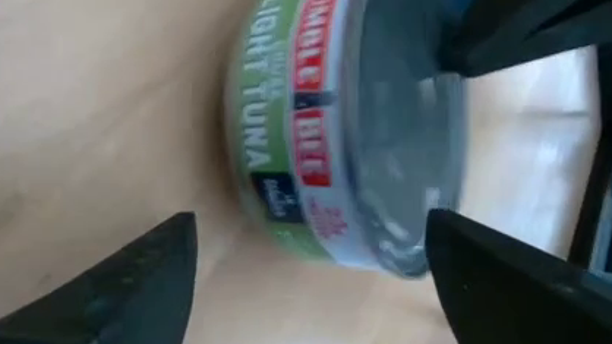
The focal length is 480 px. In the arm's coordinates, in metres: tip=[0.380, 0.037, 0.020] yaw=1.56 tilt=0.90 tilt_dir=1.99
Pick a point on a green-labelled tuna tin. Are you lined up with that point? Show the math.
Green-labelled tuna tin: pixel (347, 131)
Spot straight below the gripper: (213, 225)
Gap right in the image: about 0.001 m
Gap up in the image: about 0.024 m
Image right, in the arm's axes = (cos(yaw), sin(yaw)) = (cos(1.56), sin(1.56)) = (0.011, 1.000)
Image up, in the arm's axes = (-sin(yaw), cos(yaw)) = (-1.000, 0.011)
Move = gap right * image right + gap up * image up = 0.001 * (0.011, 1.000) + 0.024 * (-1.000, 0.011) = (-0.024, 0.001) m
Target = tip + move = (0.380, 0.037) + (-0.024, 0.001) = (0.356, 0.038) m
Length of the move = sqrt((-0.024)^2 + 0.001^2) = 0.024 m
Lined up (within 0.02 m)? 0.024 >= 0.02, so no
